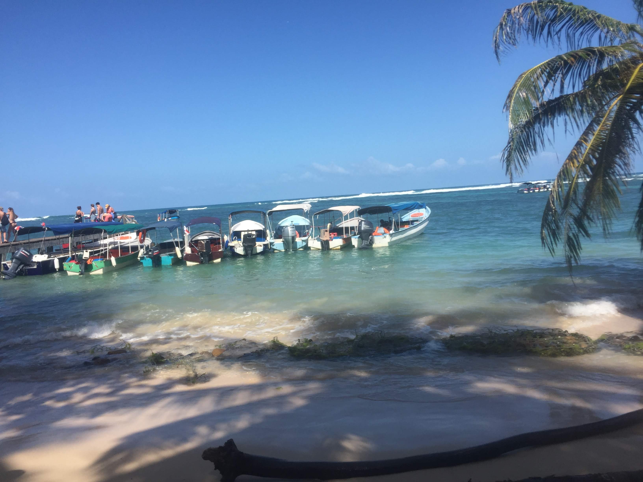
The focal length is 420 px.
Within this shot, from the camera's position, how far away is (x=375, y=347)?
8.39 m

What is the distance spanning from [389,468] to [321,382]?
10.6 feet

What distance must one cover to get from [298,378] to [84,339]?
665cm

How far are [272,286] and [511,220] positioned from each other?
90.1ft

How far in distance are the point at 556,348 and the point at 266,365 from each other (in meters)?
5.27

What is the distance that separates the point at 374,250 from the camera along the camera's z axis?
2466 centimetres

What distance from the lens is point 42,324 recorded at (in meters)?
12.4

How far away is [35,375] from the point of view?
7910 mm

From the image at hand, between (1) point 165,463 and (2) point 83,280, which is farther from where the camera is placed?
(2) point 83,280

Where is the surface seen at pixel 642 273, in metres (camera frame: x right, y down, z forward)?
(10.29, 1.03, 13.41)

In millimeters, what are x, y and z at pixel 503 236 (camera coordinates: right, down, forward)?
(11450, -278, 26281)

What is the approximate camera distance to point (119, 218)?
3394 centimetres

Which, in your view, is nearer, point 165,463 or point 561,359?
point 165,463

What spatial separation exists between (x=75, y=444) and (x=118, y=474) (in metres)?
1.09

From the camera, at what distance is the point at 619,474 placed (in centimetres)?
303

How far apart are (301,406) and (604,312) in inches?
325

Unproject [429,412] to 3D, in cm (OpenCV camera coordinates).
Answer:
(133, 211, 514)

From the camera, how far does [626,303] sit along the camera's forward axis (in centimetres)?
1040

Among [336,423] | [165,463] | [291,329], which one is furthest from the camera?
[291,329]

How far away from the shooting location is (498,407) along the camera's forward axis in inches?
205

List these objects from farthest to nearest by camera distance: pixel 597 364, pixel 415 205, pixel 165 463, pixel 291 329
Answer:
pixel 415 205
pixel 291 329
pixel 597 364
pixel 165 463

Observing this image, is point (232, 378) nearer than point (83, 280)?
Yes

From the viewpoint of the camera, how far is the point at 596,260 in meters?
16.3
